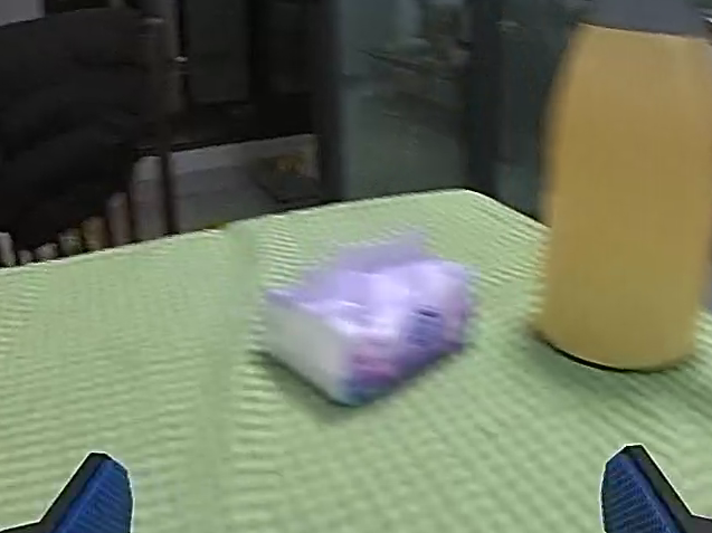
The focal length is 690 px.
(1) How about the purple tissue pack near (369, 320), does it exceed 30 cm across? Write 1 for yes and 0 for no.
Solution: 0
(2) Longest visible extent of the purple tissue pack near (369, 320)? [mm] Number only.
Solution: 149
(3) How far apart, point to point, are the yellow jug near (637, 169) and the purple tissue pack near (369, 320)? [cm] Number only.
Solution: 21.2
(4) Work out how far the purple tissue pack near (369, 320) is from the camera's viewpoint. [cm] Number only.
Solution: 46.5
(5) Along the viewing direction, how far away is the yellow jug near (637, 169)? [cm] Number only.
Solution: 44.7
